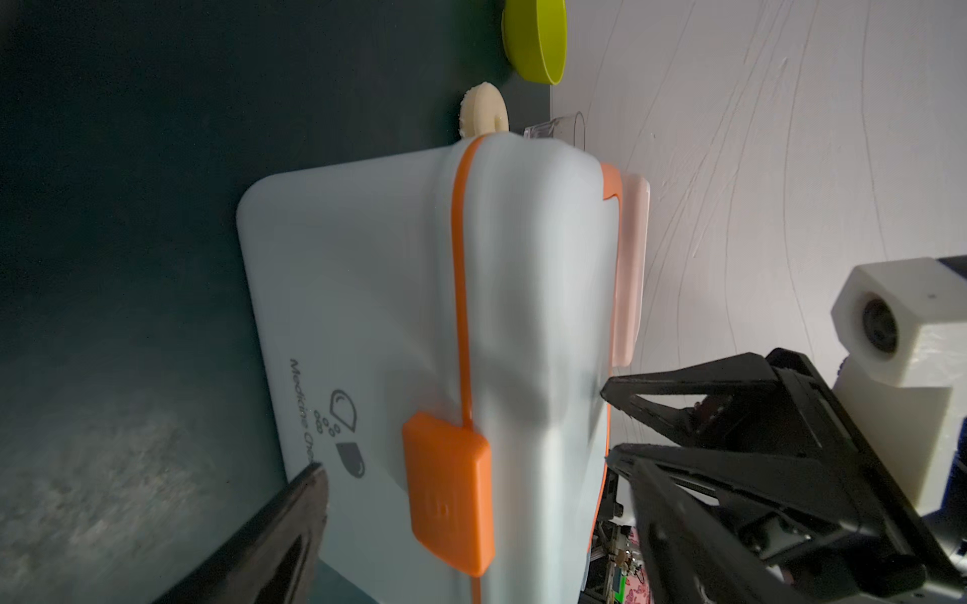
lateral offset of the orange side latch @ (x=450, y=487) from the gripper fingers? [centimetres] A rough figure will do. Number only. Positive means right. -1
In this picture, how far from the camera is the orange side latch @ (x=450, y=487)? [centimetres] A rough figure will do. Number only. 12
